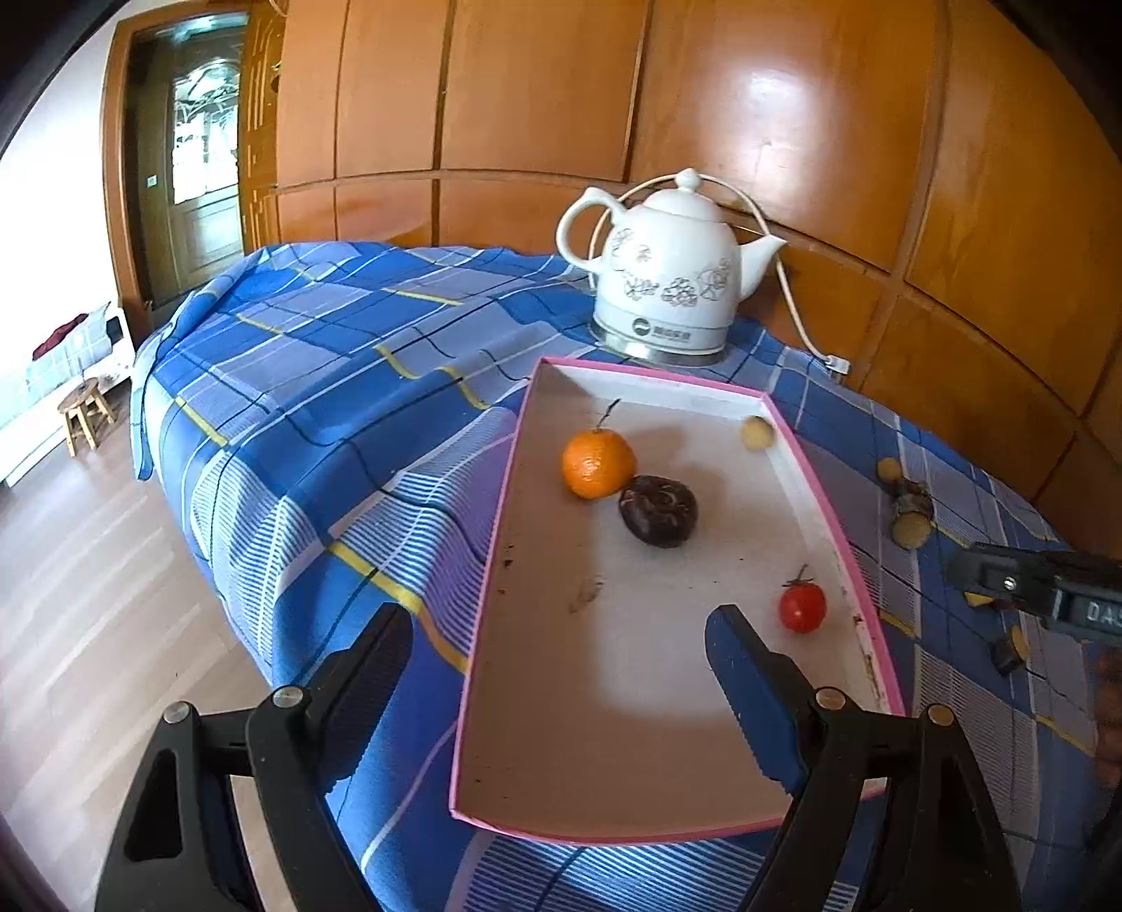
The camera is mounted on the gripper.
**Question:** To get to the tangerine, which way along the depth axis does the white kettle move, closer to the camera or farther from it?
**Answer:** closer

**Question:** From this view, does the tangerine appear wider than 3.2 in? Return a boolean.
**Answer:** false

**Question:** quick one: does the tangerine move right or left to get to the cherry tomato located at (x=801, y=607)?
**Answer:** right

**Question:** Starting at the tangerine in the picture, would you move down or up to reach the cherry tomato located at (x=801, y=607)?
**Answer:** down

